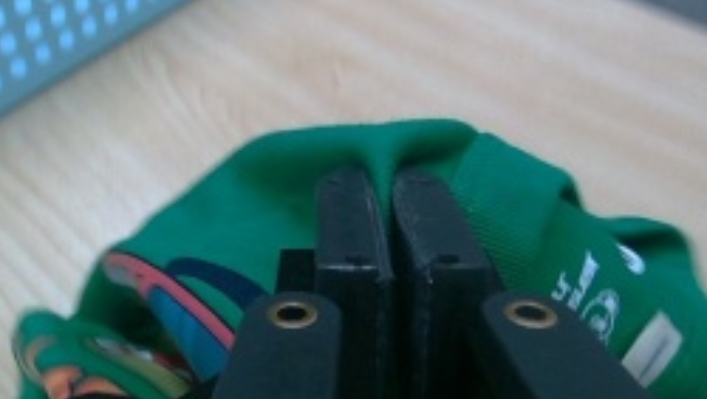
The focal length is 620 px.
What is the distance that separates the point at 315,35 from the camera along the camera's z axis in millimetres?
360

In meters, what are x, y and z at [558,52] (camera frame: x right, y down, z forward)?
(0.118, -0.085, 0.356)

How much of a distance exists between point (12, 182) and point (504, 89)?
0.255 m

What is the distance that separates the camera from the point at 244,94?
0.326 meters

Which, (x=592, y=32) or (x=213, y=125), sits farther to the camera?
(x=592, y=32)

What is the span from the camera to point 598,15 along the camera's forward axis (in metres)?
0.380

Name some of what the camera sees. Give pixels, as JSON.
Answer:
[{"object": "green garment", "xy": [533, 188]}]

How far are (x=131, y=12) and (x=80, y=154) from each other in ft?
0.315

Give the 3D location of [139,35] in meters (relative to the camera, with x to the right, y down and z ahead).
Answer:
(-0.127, -0.097, 0.355)

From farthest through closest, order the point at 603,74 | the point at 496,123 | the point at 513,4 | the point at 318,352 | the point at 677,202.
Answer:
the point at 513,4 > the point at 603,74 > the point at 496,123 > the point at 677,202 > the point at 318,352

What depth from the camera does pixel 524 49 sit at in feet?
1.173

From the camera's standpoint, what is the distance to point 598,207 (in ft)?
0.943

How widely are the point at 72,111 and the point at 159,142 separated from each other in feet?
0.182

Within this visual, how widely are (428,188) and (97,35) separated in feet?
0.948

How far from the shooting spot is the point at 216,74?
336 mm

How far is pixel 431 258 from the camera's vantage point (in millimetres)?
80

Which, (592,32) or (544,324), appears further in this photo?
(592,32)

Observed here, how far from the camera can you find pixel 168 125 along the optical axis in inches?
12.24
